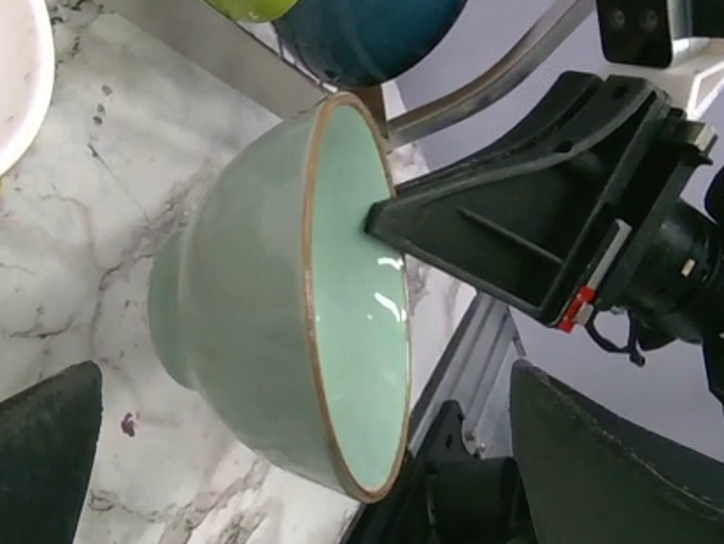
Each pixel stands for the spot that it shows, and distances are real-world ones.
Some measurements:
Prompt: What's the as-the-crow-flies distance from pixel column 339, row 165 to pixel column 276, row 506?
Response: 7.9 inches

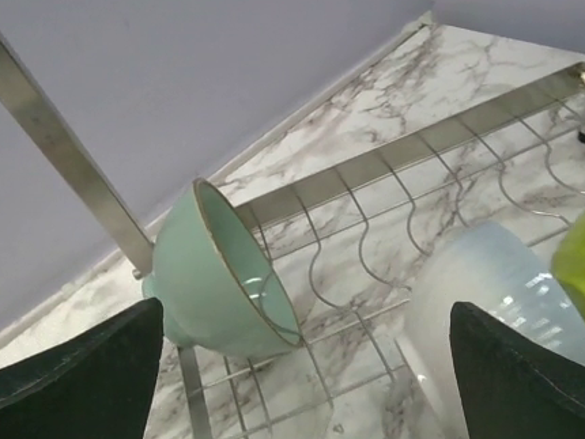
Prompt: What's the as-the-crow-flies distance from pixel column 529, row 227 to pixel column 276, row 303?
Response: 8.2 inches

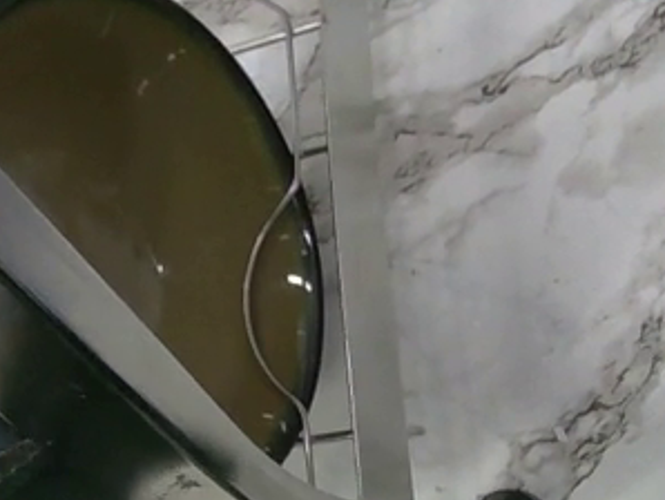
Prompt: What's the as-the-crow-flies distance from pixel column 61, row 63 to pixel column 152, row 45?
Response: 1.1 inches

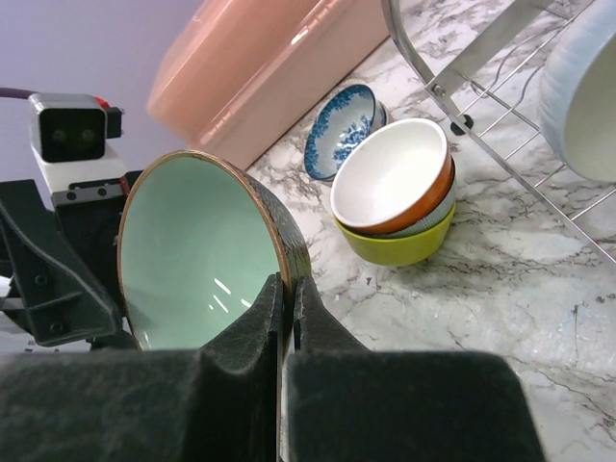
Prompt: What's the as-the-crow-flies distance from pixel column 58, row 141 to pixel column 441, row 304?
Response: 13.0 inches

